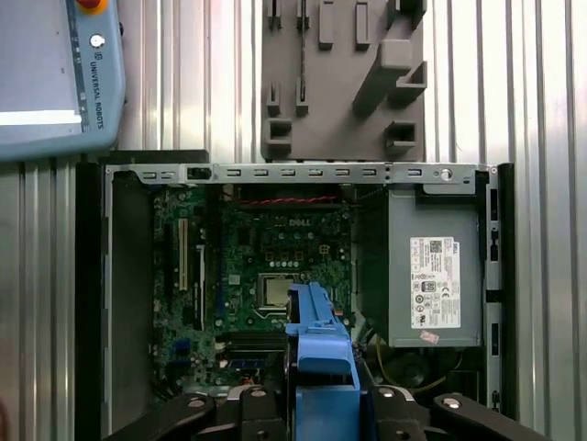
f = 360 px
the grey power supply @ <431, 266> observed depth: 30.9 cm.
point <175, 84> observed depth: 46.4 cm.
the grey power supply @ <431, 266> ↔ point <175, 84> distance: 37.8 cm.
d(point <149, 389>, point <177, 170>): 29.1 cm.
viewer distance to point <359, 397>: 12.3 cm.
